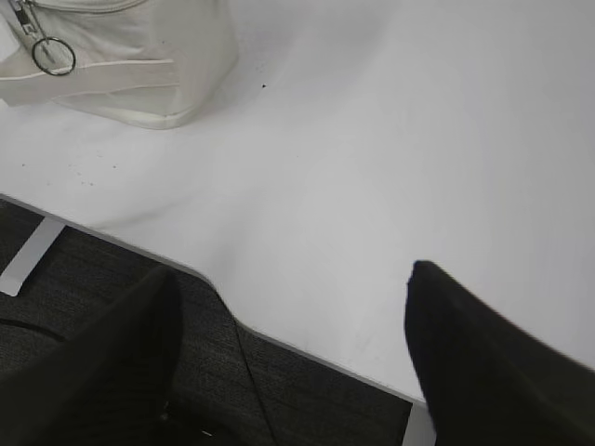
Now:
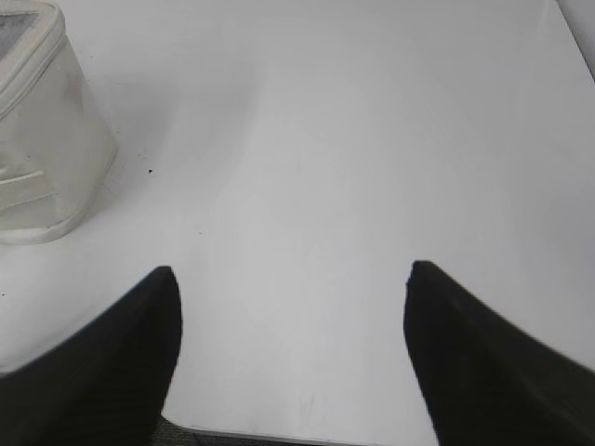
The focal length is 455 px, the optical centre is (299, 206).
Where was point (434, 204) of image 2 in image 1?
[546, 187]
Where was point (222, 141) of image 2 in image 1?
[339, 72]
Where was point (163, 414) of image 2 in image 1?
[228, 308]
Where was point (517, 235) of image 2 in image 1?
out of view
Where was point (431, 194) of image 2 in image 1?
[546, 176]
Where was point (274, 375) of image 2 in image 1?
[336, 306]
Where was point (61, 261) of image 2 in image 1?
[169, 150]
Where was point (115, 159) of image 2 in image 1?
[234, 67]
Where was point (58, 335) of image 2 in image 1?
[153, 214]
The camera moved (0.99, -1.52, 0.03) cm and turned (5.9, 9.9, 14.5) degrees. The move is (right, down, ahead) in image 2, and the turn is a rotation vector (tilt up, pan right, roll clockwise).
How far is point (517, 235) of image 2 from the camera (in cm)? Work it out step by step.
In image 1: out of view, so can't triangulate
Depth by eye ≈ 38.2 cm
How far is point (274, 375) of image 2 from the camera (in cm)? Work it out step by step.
In image 1: (336, 306)
Lens distortion: small
With the camera's turn undone = (336, 306) rotated by (-5.9, -9.9, -14.5) degrees = (288, 353)
Disparity in y = 353 - 375 = -22 px
Pixels from centre = 353 - 206 = 147 px
Depth = (focal length · move down - pixels from centre · move ahead) / disparity = (455 · (-1.52) - 147 · 0.03) / (-22) = (-691.6 - 4.41) / (-22) = -696.01 / (-22) = 31.6 cm
